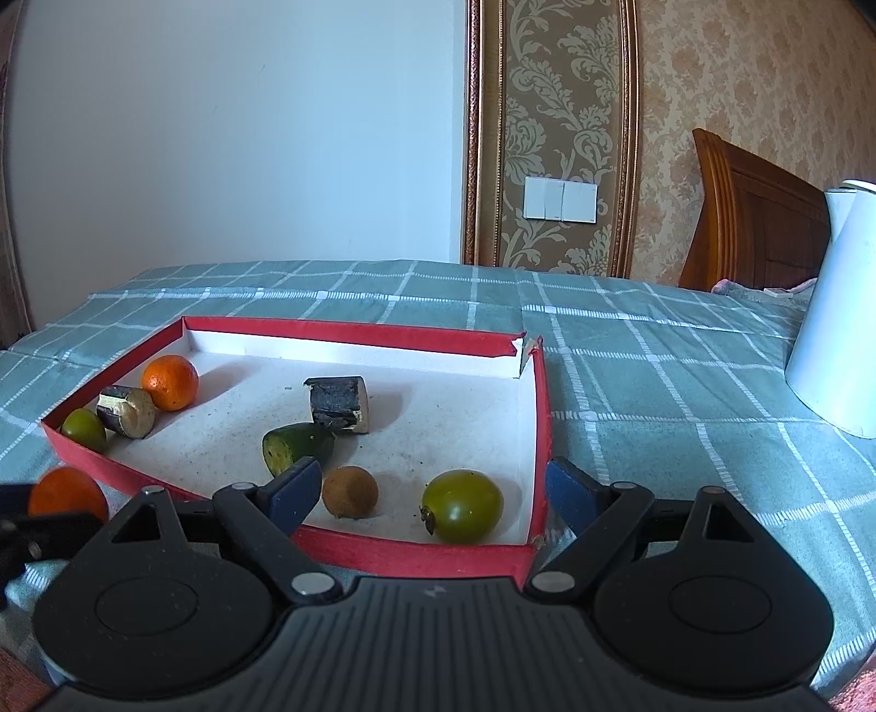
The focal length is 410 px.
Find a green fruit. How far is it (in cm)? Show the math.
Position in the image: (460, 507)
Edge pixels: (420, 506), (503, 506)
Apparent size = 503 - 420 = 83 px
Actual size: about 3.6 cm
Distance = focal length * actual size / apparent size = 410 * 3.6 / 83 = 17.8 cm
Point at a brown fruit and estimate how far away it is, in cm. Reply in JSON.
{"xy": [348, 488], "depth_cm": 18.2}
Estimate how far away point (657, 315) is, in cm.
45.2
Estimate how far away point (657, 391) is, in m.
0.30
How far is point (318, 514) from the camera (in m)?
0.19
